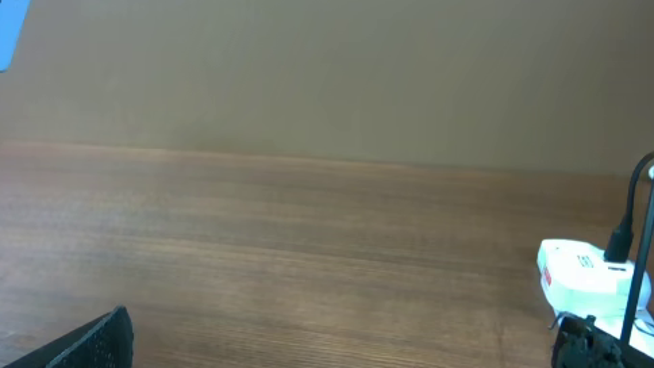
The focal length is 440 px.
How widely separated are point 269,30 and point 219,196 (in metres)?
0.230

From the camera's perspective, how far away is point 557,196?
534 millimetres

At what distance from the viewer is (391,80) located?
585 mm

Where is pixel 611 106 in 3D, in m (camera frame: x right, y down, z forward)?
(0.369, -0.101, 0.547)

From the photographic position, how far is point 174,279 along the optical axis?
16.14 inches

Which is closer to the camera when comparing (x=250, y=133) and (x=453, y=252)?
(x=453, y=252)

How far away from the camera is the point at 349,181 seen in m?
0.583

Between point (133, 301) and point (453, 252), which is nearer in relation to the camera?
point (133, 301)

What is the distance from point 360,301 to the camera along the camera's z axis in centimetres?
37.7

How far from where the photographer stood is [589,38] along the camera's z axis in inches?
20.33

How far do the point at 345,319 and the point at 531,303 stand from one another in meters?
0.160

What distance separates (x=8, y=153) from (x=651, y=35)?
35.83 inches

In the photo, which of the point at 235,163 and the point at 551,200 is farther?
the point at 235,163

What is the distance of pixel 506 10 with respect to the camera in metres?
0.520

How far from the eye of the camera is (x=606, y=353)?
0.076 m

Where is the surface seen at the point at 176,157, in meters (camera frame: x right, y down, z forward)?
(-0.224, -0.040, 0.663)

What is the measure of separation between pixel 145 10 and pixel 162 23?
2.9cm

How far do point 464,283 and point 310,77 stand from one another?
1.143 feet

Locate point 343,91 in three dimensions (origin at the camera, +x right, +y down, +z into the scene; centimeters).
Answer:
(2.4, -12.8, 60.4)

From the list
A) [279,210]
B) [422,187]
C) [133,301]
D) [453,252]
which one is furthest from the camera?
[422,187]

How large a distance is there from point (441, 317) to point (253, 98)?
411 mm

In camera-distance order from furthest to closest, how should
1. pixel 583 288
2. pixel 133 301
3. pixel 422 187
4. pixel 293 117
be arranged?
pixel 293 117
pixel 422 187
pixel 133 301
pixel 583 288

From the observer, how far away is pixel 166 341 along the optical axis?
0.342 meters
